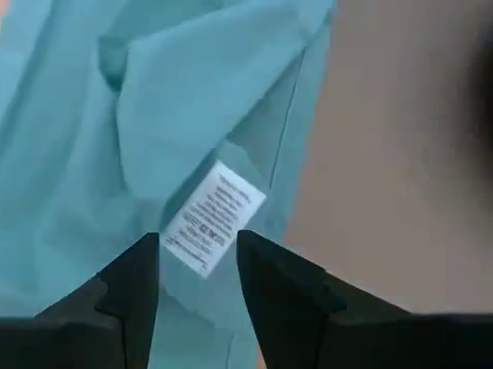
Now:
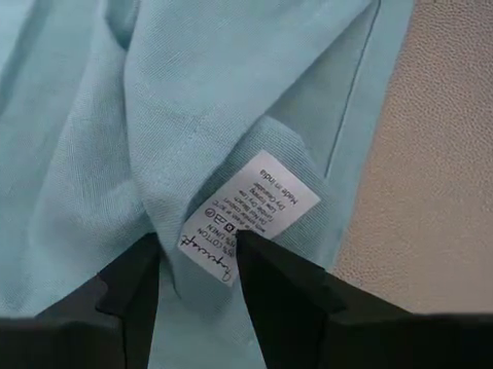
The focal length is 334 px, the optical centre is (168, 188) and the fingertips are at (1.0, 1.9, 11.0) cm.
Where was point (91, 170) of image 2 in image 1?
[93, 182]
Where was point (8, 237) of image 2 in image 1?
[22, 241]
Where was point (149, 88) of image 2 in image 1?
[137, 119]
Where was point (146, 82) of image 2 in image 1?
[134, 115]
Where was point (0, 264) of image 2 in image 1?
[15, 263]
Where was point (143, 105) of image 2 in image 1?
[132, 131]
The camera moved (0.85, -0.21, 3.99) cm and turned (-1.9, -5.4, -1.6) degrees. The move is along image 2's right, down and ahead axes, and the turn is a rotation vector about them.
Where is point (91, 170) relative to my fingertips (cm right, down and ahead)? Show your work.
Same point in image 1: (93, 182)
Lens distortion: small
Without the rotation = (93, 182) rotated by (1.9, 5.4, 1.6) degrees = (126, 169)
Shift in x = 126 − 91 = 35 px
Pixels from centre = 126 − 168 = -42 px
Depth = (focal length × move right − pixels from centre × move ahead) / shift = (334 × 0.85 − (-42) × 3.99) / 35 = (283.9 − (-167.58)) / 35 = 451.48 / 35 = 12.9 cm
Right of the camera = (x − centre x) × depth / focal length = (91 − 168) × 12.9 / 334 = -3.0 cm
Down from the camera = (y − centre y) × depth / focal length = (170 − 188) × 12.9 / 334 = -0.7 cm
Offset = (right, down, depth) − fingertips = (-3.0, -0.7, 12.9) − (1.0, 1.9, 11.0) = (-4.0, -2.6, 1.9) cm
Would the fingertips close on that exact spot? no
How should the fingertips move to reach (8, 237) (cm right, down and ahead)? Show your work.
Same point in image 1: (22, 241)
Lens distortion: small
Without the rotation = (22, 241) rotated by (1.9, 5.4, 1.6) degrees = (57, 225)
Shift in x = 57 − 8 = 49 px
Pixels from centre = 57 − 168 = -111 px
Depth = (focal length × move right − pixels from centre × move ahead) / shift = (334 × 0.85 − (-111) × 3.99) / 49 = (283.9 − (-442.89)) / 49 = 726.79 / 49 = 14.8 cm
Right of the camera = (x − centre x) × depth / focal length = (8 − 168) × 14.8 / 334 = -7.1 cm
Down from the camera = (y − centre y) × depth / focal length = (237 − 188) × 14.8 / 334 = 2.2 cm
Offset = (right, down, depth) − fingertips = (-7.1, 2.2, 14.8) − (1.0, 1.9, 11.0) = (-8.1, 0.3, 3.8) cm
Would the fingertips close on that exact spot? no
